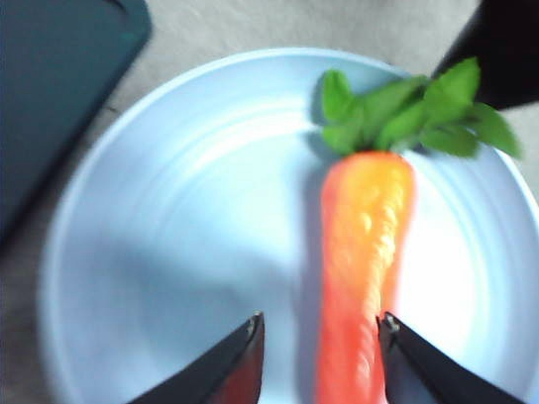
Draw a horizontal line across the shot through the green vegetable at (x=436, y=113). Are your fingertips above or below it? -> Below
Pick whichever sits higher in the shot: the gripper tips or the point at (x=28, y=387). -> The gripper tips
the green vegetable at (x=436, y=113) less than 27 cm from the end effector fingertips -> Yes
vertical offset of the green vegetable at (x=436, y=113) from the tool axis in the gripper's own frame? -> Up 5.1 cm
